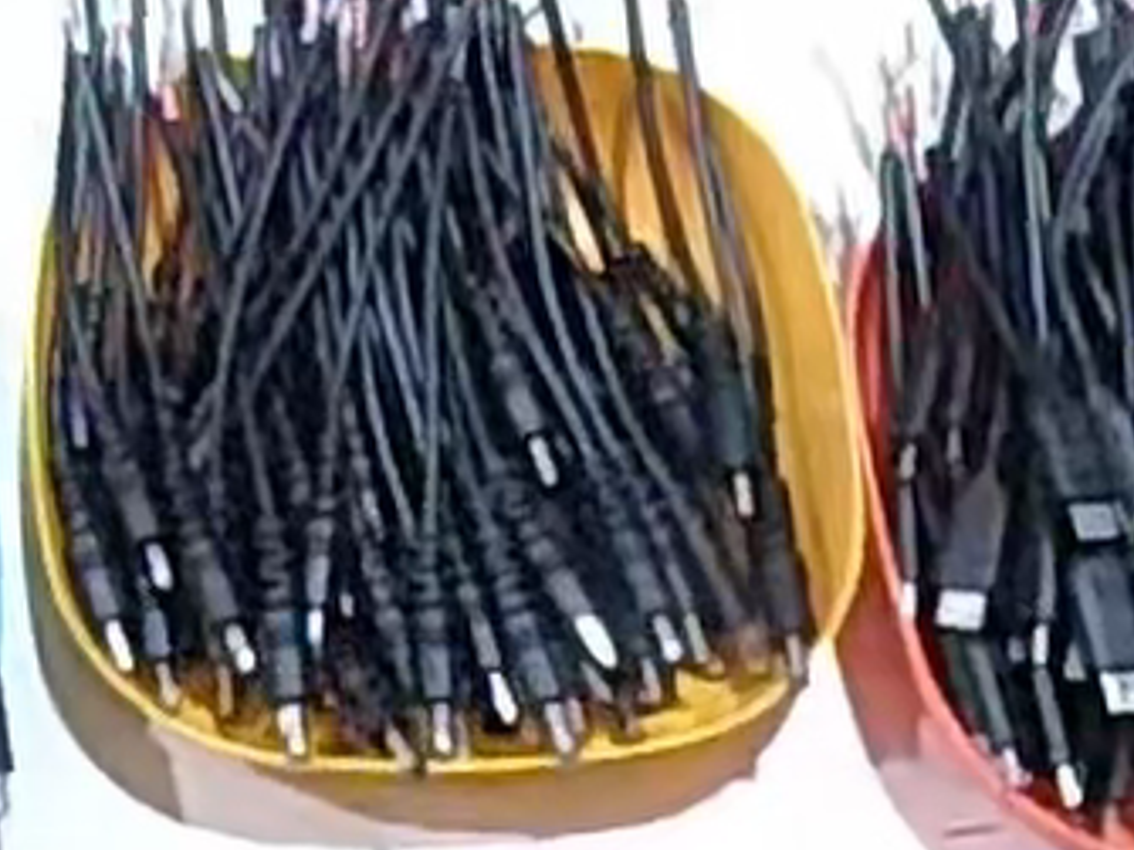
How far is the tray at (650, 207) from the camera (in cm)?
43.7
